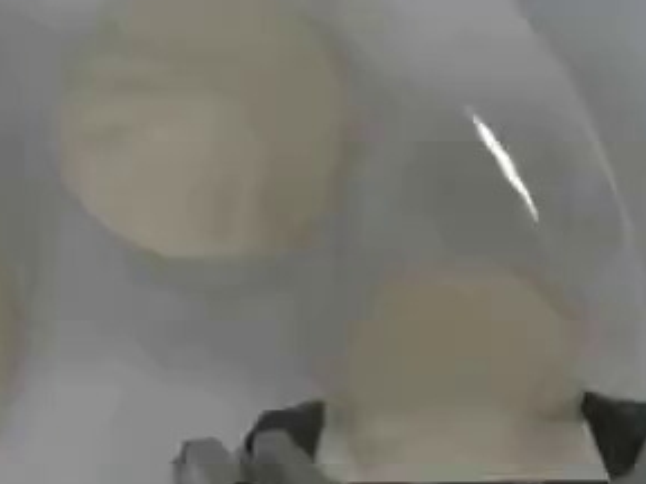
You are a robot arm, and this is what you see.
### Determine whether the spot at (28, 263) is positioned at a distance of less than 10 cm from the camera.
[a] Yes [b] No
[b] No

